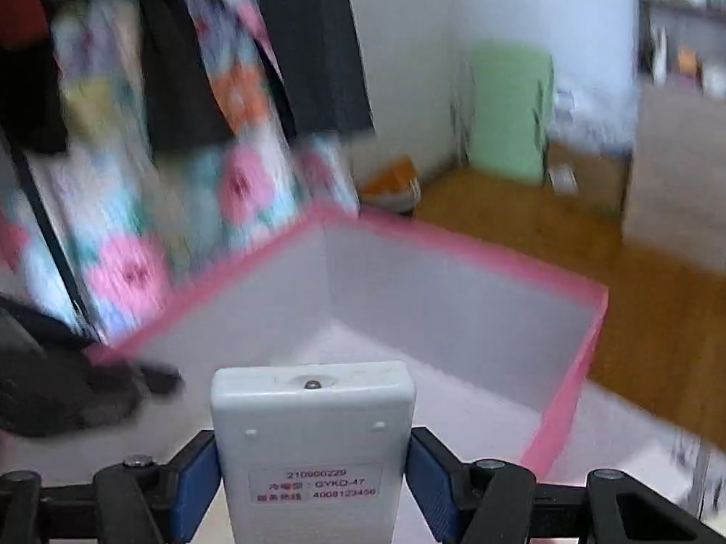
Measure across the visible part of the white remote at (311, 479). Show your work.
Actual size: about 4.3 cm
Endpoints: (224, 483), (402, 475)
Size in the image = sqrt((402 - 224)^2 + (483 - 475)^2) = 178 px
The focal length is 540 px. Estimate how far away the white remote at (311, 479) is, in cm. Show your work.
Depth = focal length * actual size / size in the image = 540 * 4.3 / 178 = 13.0 cm
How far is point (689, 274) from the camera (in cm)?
157.8
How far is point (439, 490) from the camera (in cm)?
10.4
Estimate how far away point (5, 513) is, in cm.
7.8
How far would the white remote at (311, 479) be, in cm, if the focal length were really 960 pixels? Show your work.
Depth = focal length * actual size / size in the image = 960 * 4.3 / 178 = 23.2 cm
